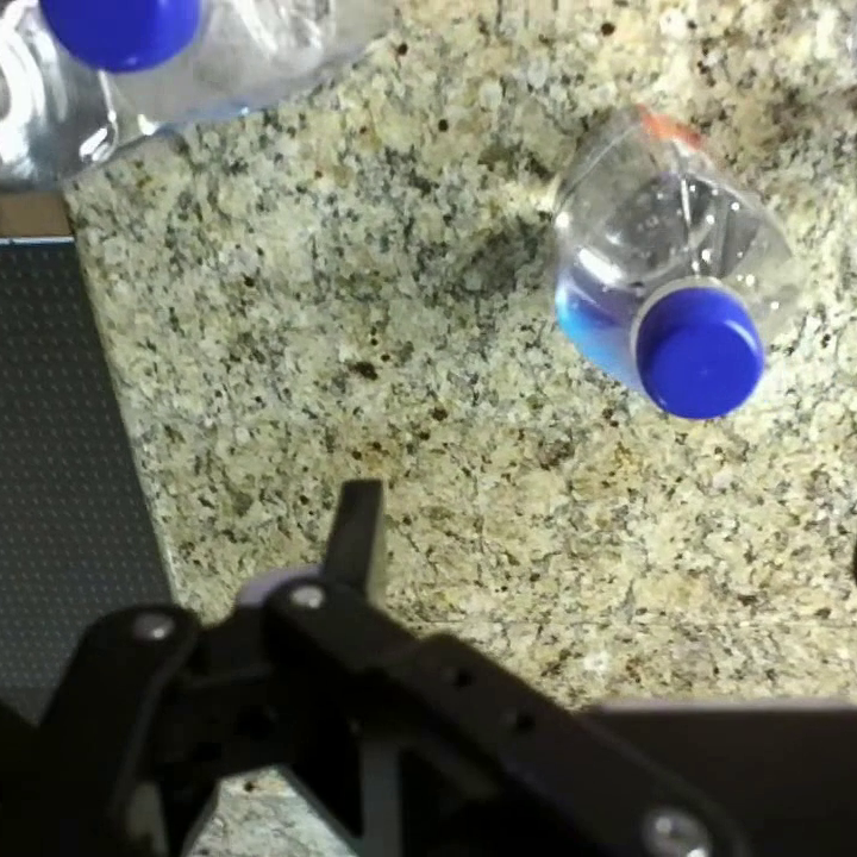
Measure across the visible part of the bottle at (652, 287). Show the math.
Physical span ≈ 6.4 cm
Endpoints: (598, 366), (729, 179)
Apparent span = sqrt((729 - 598)^2 + (366 - 179)^2) = 228 px
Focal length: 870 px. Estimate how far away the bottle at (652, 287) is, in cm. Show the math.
Distance from the camera = focal length * physical span / apparent span = 870 * 6.4 / 228 = 24.4 cm
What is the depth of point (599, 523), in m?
0.453
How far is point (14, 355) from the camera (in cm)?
143.3
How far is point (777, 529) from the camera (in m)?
0.446
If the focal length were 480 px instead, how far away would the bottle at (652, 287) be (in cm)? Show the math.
Distance from the camera = focal length * physical span / apparent span = 480 * 6.4 / 228 = 13.5 cm
